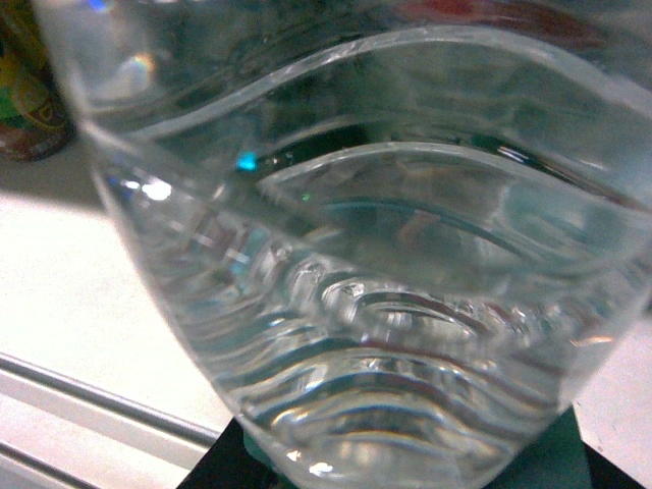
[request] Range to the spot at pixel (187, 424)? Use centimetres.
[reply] About 19 centimetres.
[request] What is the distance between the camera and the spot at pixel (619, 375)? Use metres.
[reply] The camera is 0.18 metres from the spot at pixel (619, 375).
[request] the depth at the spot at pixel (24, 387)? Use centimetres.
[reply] Approximately 22 centimetres.
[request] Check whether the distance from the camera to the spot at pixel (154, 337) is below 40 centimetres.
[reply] Yep.
